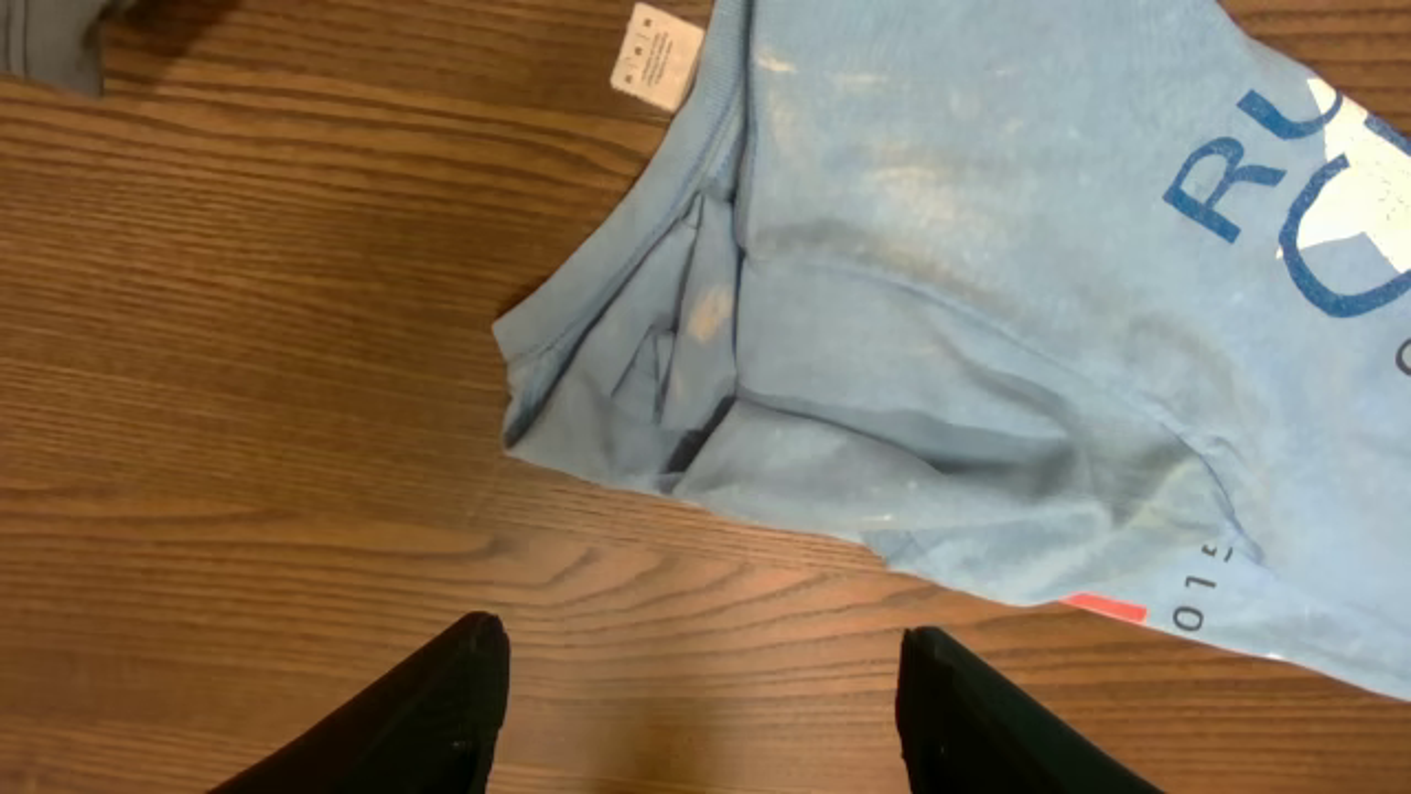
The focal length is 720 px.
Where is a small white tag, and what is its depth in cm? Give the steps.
Pixel: (653, 69)
Edges: (624, 44), (694, 72)
Size in pixels = √((694 - 624)² + (72 - 44)²) = 75 px
True size ≈ 2.4 cm
Distance = focal length · true size / size in pixels = 720 · 2.4 / 75 = 23.0 cm
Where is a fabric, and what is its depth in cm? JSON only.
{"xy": [973, 320], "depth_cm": 25.7}
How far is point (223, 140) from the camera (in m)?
0.23
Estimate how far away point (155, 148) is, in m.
0.24
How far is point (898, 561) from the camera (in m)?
0.29
